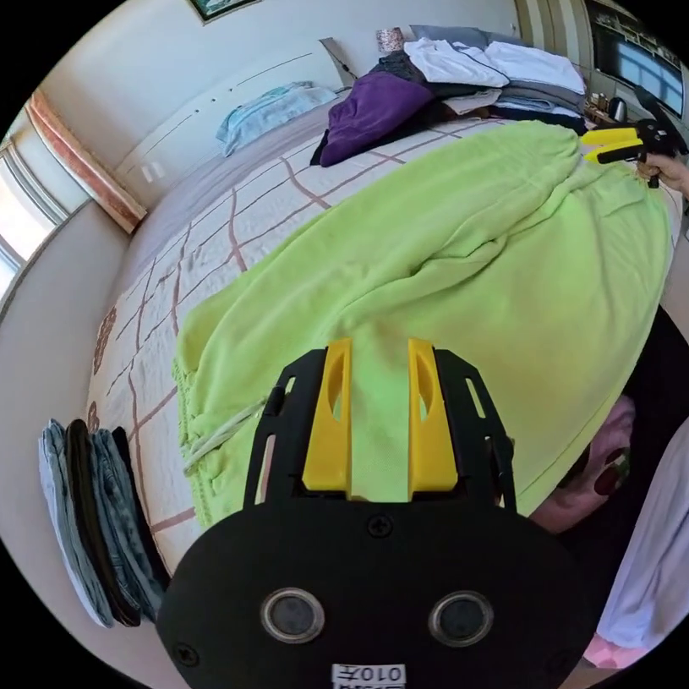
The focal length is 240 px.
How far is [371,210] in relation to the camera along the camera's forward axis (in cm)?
29.4

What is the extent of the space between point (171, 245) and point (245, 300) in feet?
2.152

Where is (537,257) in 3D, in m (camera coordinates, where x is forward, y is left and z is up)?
(0.192, -0.207, 0.096)

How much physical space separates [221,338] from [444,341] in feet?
0.795

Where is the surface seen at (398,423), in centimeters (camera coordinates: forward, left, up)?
(19.5, -4.6, -6.9)

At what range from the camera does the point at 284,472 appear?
6.6 centimetres

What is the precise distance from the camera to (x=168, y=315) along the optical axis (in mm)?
435

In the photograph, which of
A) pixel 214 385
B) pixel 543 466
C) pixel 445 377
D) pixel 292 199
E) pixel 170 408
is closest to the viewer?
pixel 445 377

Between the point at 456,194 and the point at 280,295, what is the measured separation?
27.4 cm

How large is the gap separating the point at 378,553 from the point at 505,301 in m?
0.228

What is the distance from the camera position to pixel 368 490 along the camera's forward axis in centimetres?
18.2

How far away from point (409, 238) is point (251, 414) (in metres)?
0.233

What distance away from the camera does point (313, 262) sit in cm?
28.8

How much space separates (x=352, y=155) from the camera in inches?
17.78

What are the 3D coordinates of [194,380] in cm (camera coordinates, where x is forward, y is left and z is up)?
(27.4, 19.7, -4.6)

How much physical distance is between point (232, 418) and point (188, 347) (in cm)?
14.8

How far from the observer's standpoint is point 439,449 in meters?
0.067

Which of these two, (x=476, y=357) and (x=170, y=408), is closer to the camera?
(x=476, y=357)

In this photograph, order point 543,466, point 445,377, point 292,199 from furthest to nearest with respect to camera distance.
point 292,199 > point 543,466 > point 445,377

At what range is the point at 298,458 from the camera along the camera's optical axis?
0.069m

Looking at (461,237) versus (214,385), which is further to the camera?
(214,385)

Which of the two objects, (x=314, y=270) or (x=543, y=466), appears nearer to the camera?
(x=543, y=466)

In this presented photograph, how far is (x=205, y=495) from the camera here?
0.214 metres
